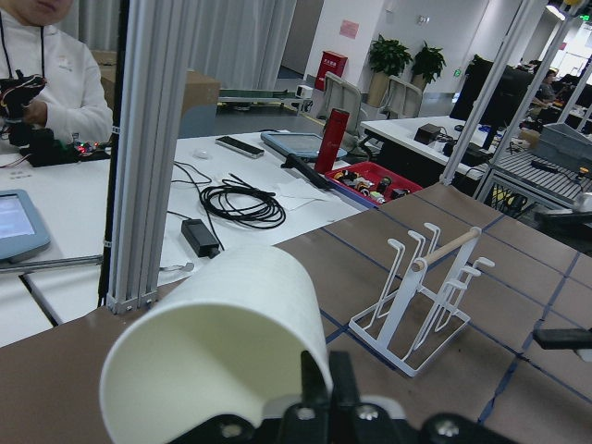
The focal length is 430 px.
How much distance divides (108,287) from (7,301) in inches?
8.26

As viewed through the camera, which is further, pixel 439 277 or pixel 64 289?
pixel 439 277

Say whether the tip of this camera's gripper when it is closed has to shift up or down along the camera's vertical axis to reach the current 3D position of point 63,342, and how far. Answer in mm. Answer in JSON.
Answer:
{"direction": "down", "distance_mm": 94}

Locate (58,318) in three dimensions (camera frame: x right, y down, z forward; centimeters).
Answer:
(-37.5, 14.9, 67.1)

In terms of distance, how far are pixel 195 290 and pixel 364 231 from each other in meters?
0.909

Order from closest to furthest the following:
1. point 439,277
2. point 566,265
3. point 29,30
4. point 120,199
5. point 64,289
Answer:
point 120,199
point 64,289
point 439,277
point 566,265
point 29,30

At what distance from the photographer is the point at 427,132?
2225mm

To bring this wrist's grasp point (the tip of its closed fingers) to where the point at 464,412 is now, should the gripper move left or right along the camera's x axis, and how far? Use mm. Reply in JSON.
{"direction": "right", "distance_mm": 230}

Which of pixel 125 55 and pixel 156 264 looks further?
pixel 156 264

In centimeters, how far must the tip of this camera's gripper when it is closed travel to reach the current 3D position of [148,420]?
7.4

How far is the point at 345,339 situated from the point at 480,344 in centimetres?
26.6

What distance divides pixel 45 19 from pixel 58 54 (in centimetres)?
10.2

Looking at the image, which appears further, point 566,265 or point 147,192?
point 566,265

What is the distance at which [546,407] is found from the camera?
677mm

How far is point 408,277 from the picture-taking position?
61.9 cm

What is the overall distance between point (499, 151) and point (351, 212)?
1.001 metres

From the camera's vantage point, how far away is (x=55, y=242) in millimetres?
825

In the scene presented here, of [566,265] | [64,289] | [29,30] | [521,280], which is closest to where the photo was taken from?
[64,289]

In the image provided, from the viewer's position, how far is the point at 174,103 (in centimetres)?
49.8

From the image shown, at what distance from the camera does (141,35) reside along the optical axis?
42.9 centimetres

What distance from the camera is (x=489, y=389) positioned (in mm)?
678

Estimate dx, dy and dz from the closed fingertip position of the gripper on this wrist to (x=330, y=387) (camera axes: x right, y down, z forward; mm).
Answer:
(-3, -8, -31)

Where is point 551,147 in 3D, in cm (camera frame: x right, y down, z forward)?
(135.8, -40.9, 229.4)

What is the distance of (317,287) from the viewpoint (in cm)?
79.5

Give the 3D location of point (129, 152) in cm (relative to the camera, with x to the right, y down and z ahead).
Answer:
(-19.2, -8.2, 48.8)

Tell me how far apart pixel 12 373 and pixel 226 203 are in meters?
0.690

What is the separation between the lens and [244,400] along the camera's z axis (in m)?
0.198
